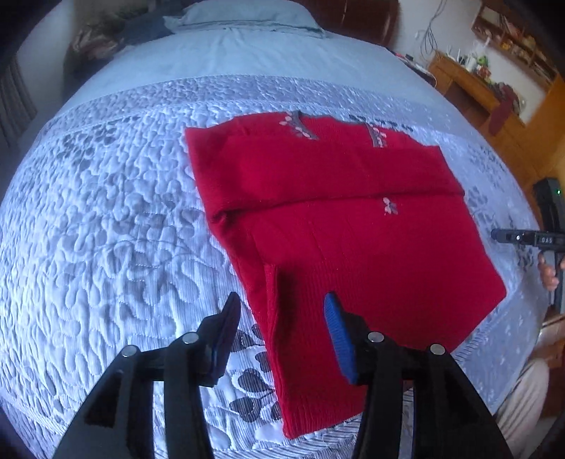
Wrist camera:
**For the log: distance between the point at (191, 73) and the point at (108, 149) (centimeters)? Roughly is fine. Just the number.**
25

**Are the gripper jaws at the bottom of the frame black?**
Yes, they're black.

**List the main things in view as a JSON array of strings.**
["red garment", "quilted bedspread", "pillow", "black gripper jaws", "wooden desk", "wall shelf", "part of a person's hand"]

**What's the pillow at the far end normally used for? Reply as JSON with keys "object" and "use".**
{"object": "pillow", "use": "supporting the head while lying down or sleeping"}

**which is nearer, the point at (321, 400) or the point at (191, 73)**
point at (321, 400)

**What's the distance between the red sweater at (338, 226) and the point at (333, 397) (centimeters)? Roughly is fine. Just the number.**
17

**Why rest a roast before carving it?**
So it keeps more of its juices.

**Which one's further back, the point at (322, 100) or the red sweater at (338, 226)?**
point at (322, 100)

